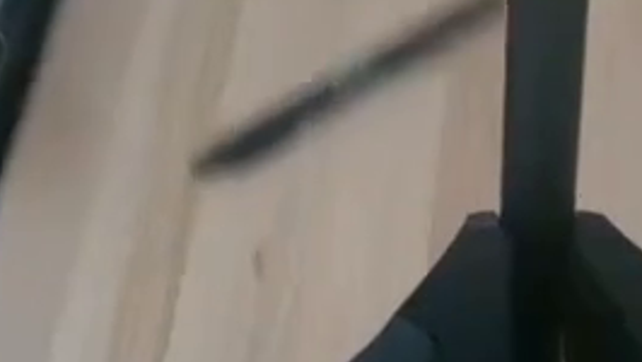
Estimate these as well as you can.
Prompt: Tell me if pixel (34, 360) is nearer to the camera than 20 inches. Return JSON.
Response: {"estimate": true}

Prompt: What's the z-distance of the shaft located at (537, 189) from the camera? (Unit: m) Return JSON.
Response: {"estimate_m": 0.097}

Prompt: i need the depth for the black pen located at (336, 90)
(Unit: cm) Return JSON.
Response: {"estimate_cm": 32.3}

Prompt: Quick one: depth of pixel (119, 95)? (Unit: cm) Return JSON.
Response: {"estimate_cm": 35.8}

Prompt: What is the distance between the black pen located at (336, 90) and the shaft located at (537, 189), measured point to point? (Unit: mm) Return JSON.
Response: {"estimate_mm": 230}

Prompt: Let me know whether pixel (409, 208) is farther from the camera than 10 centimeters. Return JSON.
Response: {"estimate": true}

